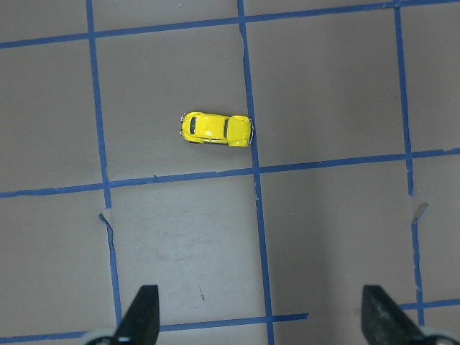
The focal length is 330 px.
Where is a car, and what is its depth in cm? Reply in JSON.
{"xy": [200, 127], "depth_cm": 49.6}
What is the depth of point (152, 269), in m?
0.534
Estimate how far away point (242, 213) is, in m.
0.530
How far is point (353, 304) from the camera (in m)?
0.530
